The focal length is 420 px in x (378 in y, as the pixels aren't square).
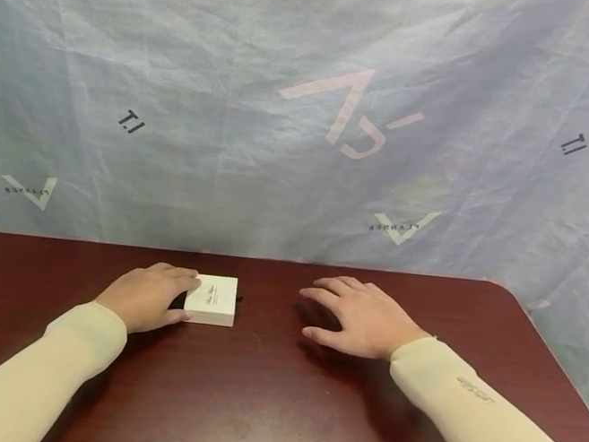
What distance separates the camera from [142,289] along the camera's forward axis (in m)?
0.557

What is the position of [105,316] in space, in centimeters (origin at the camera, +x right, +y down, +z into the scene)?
(-22.5, 12.6, 49.5)

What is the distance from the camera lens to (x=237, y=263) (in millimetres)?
779

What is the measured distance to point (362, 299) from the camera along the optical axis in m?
0.636

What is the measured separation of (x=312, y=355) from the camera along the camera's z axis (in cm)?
66.9

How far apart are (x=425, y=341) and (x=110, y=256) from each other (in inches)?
21.82

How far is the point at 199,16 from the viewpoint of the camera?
429 millimetres

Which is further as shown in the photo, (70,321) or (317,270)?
(317,270)

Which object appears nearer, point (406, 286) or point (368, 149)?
point (368, 149)

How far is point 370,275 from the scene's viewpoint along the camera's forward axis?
86.6cm

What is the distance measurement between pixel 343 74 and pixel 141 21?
24.4 centimetres

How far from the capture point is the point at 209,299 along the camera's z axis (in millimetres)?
668

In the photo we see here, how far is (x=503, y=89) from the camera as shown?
58.6 cm

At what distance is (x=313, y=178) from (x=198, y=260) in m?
0.296

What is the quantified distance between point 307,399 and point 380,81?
47.2cm

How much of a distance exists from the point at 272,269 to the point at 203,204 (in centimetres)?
19.5

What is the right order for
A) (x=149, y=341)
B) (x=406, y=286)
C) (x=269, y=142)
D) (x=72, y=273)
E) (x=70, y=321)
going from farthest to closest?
1. (x=406, y=286)
2. (x=72, y=273)
3. (x=149, y=341)
4. (x=269, y=142)
5. (x=70, y=321)

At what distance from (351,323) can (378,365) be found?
4.63 inches

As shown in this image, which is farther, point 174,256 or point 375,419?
point 174,256

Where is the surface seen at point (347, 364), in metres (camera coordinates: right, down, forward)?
(0.074, 0.232, 0.670)

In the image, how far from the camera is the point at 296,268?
0.787 meters

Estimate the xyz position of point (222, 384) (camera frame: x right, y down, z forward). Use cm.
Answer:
(-10.0, 24.7, 60.0)

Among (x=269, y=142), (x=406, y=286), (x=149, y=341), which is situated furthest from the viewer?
(x=406, y=286)
